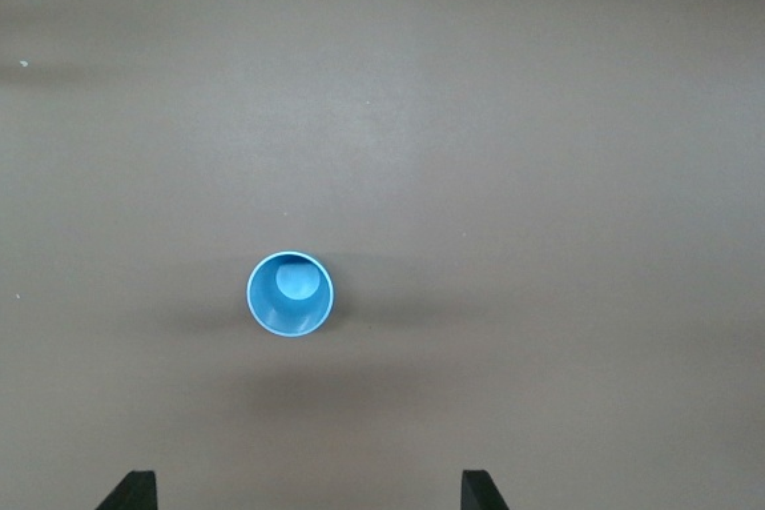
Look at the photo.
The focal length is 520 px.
Input: Check the distance from my fingertips to the blue cup at x=289, y=296.
Output: 0.419 m.
